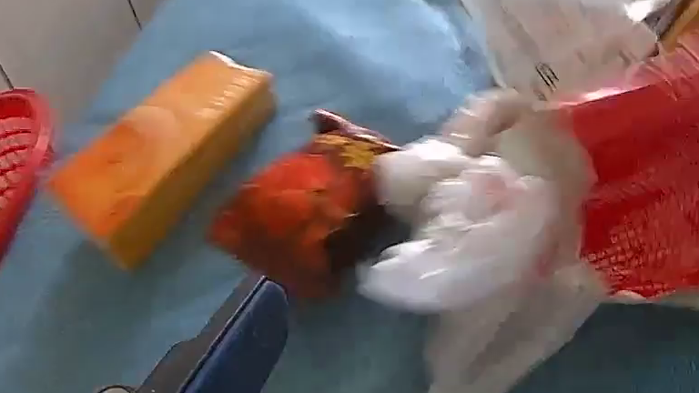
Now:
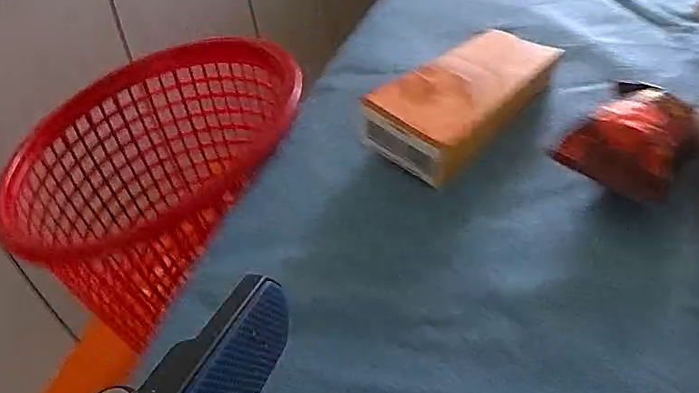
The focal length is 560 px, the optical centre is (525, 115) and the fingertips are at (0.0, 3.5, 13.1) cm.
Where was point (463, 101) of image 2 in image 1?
[140, 167]
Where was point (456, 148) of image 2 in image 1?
[120, 232]
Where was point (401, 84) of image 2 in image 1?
[86, 154]
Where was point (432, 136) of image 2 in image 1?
[96, 223]
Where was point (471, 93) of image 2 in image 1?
[152, 153]
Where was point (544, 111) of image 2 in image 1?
[256, 152]
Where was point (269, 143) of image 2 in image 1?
[7, 228]
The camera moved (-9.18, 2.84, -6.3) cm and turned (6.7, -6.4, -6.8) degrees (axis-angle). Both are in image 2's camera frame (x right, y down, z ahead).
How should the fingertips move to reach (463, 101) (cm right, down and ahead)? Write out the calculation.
Match in image 1: (140, 167)
Lens distortion: too large to triangulate
Depth ≈ 24.1 cm
Right of the camera = (x - centre x) × depth / focal length = (463 - 525) × 24.1 / 560 = -2.7 cm
Down from the camera = (y - centre y) × depth / focal length = (101 - 115) × 24.1 / 560 = -0.6 cm
From the fingertips = (right, down, depth) - fingertips = (-2.7, -0.6, 24.1) - (0.0, 3.5, 13.1) = (-2.7, -4.1, 11.0) cm
Between the fingers? no
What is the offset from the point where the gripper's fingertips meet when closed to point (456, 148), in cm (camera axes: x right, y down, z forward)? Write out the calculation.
Match in image 1: (120, 232)
Lens distortion: too large to triangulate
Depth ≈ 22.4 cm
Right of the camera = (x - centre x) × depth / focal length = (456 - 525) × 22.4 / 560 = -2.8 cm
Down from the camera = (y - centre y) × depth / focal length = (148 - 115) × 22.4 / 560 = 1.3 cm
From the fingertips = (right, down, depth) - fingertips = (-2.8, 1.3, 22.4) - (0.0, 3.5, 13.1) = (-2.8, -2.2, 9.3) cm
Between the fingers? no
